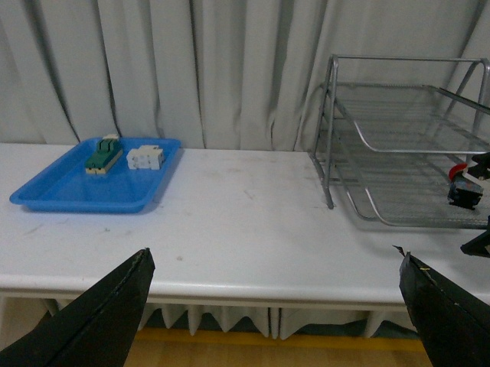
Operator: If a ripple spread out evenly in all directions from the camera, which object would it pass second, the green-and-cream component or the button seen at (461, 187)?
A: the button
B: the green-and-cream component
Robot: B
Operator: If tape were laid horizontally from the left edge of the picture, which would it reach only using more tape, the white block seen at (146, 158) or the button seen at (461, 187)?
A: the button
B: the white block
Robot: A
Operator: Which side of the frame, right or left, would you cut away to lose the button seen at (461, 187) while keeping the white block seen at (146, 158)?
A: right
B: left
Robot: A
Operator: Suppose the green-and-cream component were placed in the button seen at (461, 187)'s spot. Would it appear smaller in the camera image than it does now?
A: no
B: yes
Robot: A
